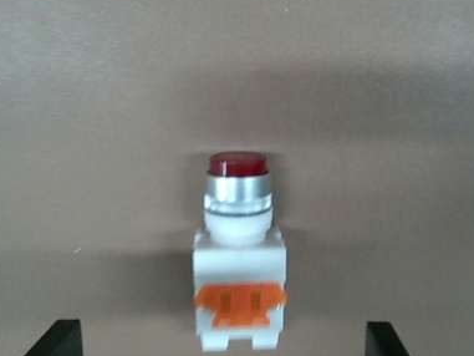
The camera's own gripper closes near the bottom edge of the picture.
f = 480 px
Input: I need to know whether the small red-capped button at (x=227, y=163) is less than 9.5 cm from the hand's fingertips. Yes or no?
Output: Yes
